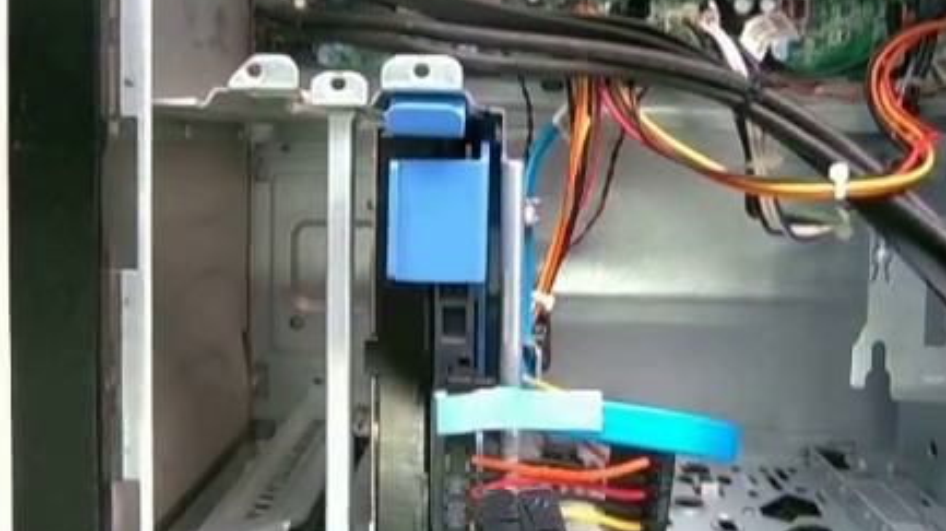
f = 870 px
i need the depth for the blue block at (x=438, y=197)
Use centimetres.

18.5

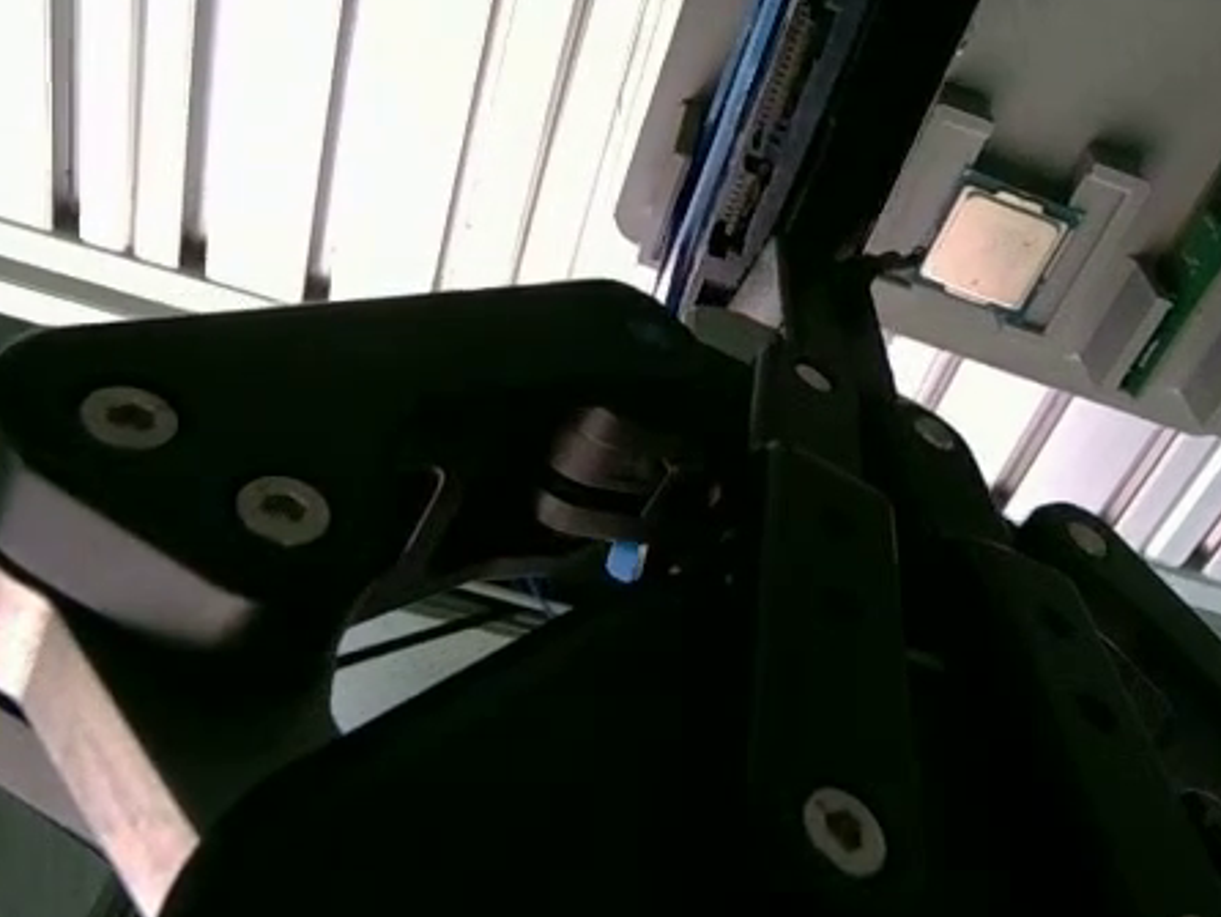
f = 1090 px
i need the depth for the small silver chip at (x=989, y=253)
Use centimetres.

30.4

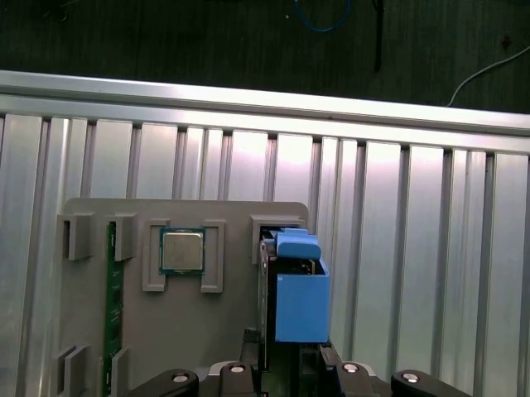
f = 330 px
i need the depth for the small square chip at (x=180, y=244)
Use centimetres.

25.9

